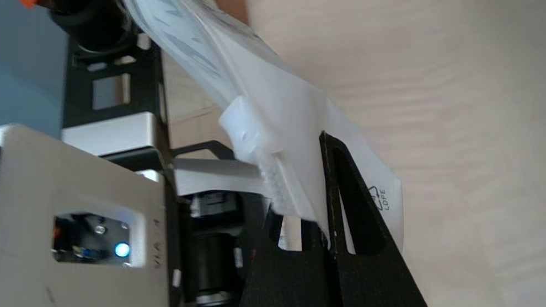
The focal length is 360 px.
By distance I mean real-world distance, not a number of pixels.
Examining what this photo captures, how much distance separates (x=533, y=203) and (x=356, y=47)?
16.6 centimetres

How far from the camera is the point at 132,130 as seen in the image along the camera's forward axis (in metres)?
0.50

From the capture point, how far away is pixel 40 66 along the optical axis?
0.95 m

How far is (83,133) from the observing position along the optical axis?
1.693 feet

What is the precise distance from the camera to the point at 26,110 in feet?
3.43

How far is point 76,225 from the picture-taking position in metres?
0.49

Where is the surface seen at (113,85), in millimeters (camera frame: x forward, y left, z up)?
(555, 247, 107)

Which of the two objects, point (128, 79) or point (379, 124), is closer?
point (379, 124)

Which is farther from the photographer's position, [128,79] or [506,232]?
[128,79]

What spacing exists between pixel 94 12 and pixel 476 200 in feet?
1.71

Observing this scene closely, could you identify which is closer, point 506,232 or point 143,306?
point 506,232

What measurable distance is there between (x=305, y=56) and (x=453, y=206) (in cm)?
16.2

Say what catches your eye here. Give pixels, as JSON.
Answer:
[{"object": "white slider", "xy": [247, 127]}]

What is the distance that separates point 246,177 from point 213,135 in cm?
44.6

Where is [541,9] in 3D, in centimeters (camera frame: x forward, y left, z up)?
(25.3, -20.1, 10.8)

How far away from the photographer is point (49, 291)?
0.26 metres

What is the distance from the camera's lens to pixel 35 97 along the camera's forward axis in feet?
3.31

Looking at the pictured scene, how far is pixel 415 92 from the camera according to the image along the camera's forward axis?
257 millimetres
